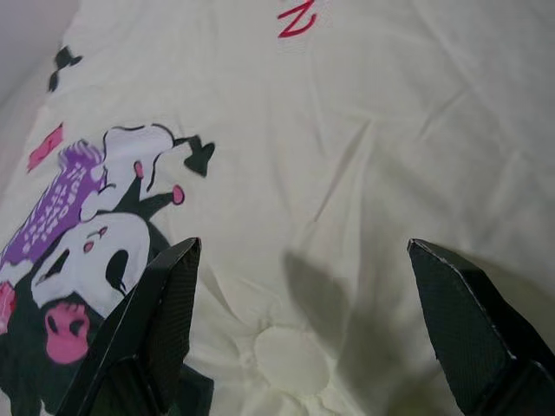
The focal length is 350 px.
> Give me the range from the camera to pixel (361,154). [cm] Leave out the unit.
14.2
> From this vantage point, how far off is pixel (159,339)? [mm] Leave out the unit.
73
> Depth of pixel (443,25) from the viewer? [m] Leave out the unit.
0.149
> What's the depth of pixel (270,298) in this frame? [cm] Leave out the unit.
13.9
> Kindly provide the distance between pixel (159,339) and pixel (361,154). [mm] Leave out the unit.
103
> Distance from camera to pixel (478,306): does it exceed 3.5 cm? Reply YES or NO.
YES
